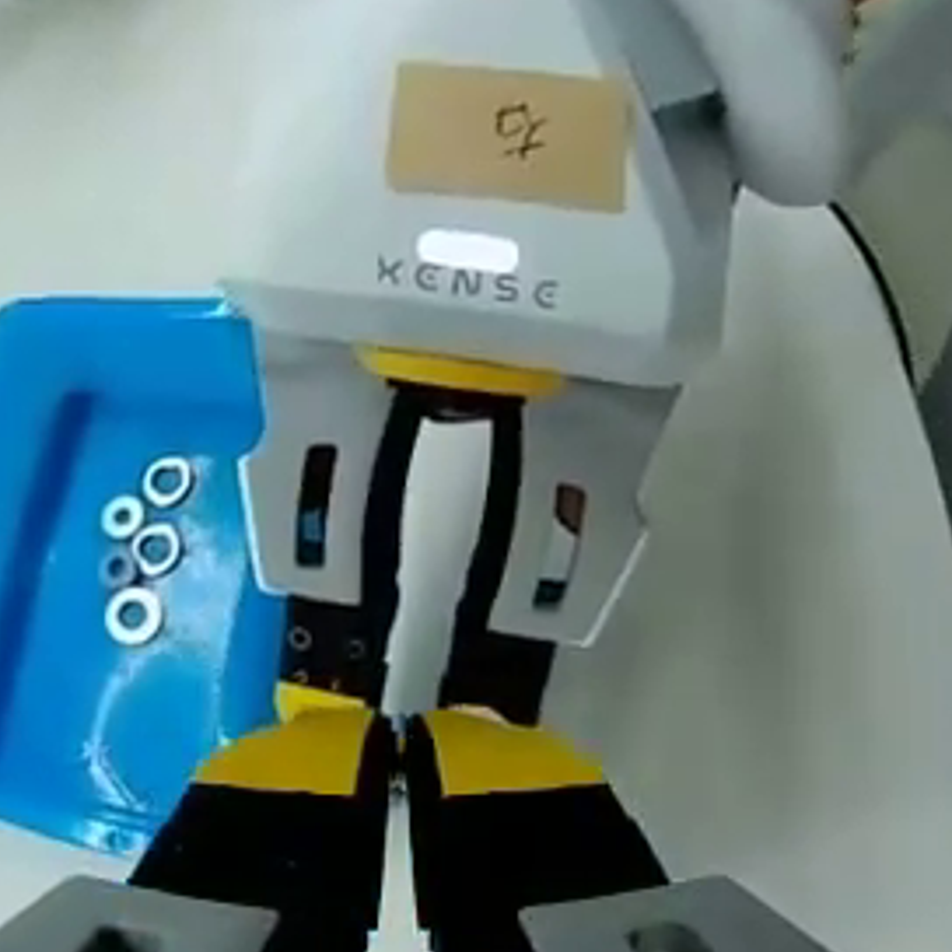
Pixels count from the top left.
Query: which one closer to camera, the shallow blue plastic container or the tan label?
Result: tan label
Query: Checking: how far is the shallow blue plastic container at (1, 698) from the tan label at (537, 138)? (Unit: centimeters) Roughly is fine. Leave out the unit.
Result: 24
